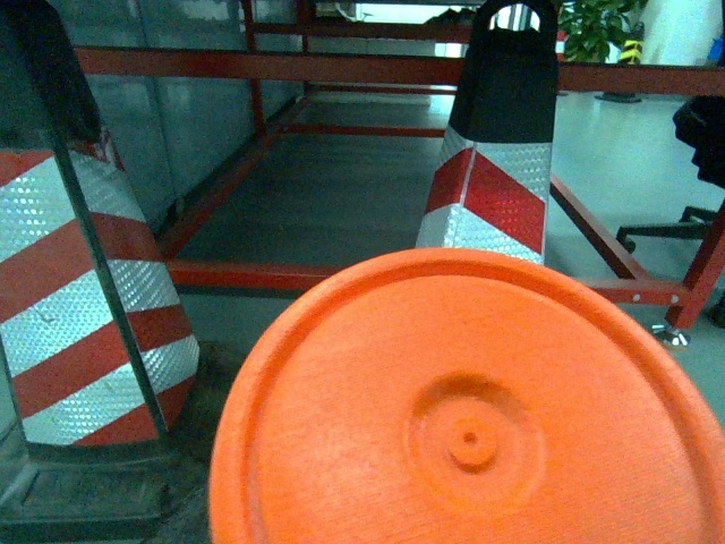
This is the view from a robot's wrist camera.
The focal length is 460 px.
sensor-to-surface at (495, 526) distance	3.3in.
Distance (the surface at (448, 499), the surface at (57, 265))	22.8in.
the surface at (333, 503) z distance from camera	3.4in.
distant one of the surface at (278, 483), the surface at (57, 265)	The surface at (57, 265).
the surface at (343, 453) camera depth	3.6in.
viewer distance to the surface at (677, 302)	38.4in.
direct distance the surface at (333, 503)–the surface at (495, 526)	1.2in.
